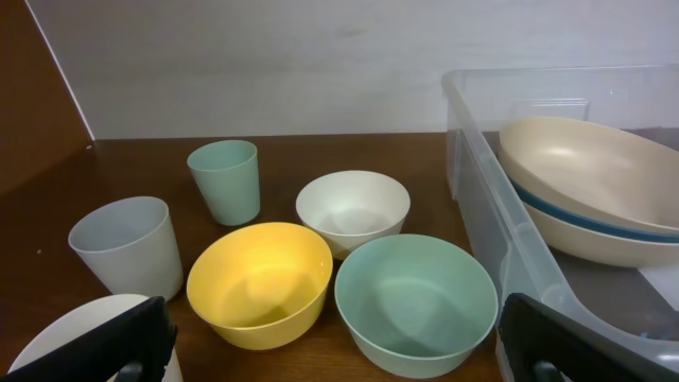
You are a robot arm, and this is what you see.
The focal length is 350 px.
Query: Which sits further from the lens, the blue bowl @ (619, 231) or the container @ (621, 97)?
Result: container
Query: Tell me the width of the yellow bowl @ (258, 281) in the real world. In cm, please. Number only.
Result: 10.6
